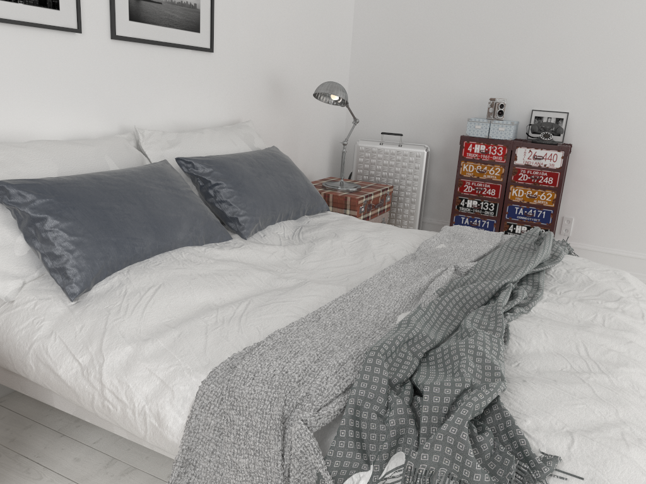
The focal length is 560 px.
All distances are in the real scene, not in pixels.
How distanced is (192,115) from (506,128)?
2.25 meters

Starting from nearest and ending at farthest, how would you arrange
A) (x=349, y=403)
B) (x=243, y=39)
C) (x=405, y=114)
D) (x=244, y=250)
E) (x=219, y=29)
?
1. (x=349, y=403)
2. (x=244, y=250)
3. (x=219, y=29)
4. (x=243, y=39)
5. (x=405, y=114)

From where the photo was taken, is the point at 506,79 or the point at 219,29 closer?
the point at 219,29

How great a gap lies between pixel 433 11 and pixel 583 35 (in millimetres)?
1106

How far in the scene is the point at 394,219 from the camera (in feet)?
14.9

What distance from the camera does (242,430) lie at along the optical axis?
1.27 metres

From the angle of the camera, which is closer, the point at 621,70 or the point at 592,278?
the point at 592,278

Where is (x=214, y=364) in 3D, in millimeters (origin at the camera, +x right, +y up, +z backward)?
(-280, -318, -1450)

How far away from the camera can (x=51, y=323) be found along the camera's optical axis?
164 centimetres

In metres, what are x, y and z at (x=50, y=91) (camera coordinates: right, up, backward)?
(-1.10, 0.61, -2.26)

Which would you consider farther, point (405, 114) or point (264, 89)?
point (405, 114)

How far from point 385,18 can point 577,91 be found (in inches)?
62.3

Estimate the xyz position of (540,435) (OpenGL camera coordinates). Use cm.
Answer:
(47, -42, -120)

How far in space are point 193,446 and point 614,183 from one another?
12.2 ft

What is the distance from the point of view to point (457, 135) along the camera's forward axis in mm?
4445

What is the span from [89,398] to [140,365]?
0.17 metres

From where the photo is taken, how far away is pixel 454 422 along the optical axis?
3.60ft

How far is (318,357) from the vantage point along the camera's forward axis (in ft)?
4.56

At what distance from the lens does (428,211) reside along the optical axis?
4680 mm

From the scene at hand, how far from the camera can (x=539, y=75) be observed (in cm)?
409

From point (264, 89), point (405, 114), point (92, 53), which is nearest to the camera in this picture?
point (92, 53)

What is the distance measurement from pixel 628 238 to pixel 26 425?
3.92 m

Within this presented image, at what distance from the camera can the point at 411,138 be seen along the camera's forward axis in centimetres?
462
